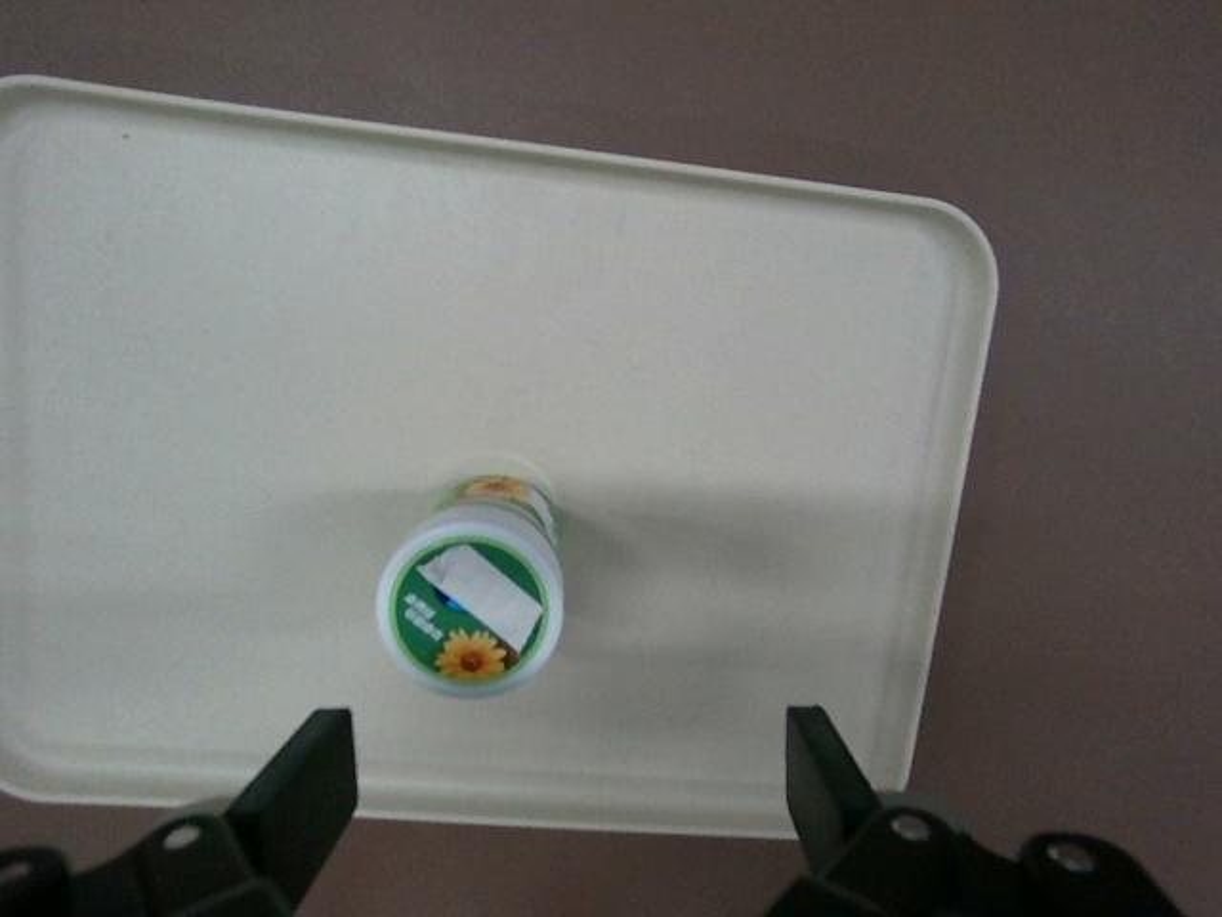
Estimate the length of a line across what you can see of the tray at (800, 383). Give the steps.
Actual size ≈ 27.5 cm
Opposite edges: (461, 823), (501, 142)
Apparent size = sqrt((501 - 461)^2 + (823 - 142)^2) = 682 px
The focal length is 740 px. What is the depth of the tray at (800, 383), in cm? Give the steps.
Distance from the camera = focal length * actual size / apparent size = 740 * 27.5 / 682 = 29.8 cm
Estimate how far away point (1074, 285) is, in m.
0.300
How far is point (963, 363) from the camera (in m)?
0.299
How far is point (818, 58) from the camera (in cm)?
27.8
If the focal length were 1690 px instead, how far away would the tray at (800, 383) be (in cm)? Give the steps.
Distance from the camera = focal length * actual size / apparent size = 1690 * 27.5 / 682 = 68.1 cm
